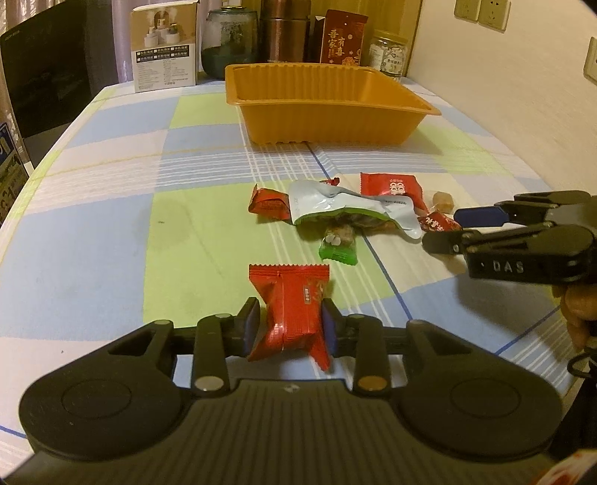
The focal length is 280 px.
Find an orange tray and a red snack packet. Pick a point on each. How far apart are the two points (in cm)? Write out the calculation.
Orange tray: at (322, 103), depth ~ 27.2 cm
Red snack packet: at (268, 202), depth ~ 22.3 cm
Difference in the image plane ~ 12.5 cm
Depth difference = 27.2 - 22.3 = 4.9 cm
Total distance = sqrt(difference in the image plane**2 + depth difference**2) = sqrt(12.5**2 + 4.9**2) = 13.4 cm
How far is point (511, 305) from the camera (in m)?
0.18
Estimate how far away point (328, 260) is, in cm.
20.8
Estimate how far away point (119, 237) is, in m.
0.20
